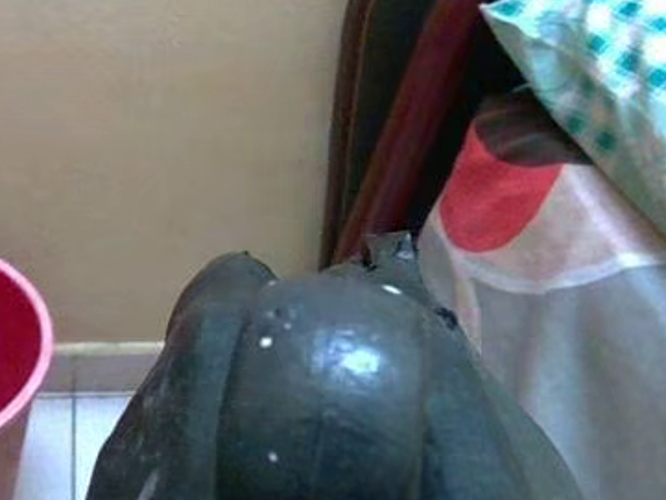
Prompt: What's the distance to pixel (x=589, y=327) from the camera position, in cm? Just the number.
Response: 47.3

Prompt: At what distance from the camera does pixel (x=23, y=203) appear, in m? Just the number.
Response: 0.735

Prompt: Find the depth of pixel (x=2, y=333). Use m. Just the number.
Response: 0.703

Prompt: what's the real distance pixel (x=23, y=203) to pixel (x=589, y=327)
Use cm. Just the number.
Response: 54.6

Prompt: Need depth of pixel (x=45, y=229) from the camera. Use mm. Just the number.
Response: 761

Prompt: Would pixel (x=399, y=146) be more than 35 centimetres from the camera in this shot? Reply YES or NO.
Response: YES

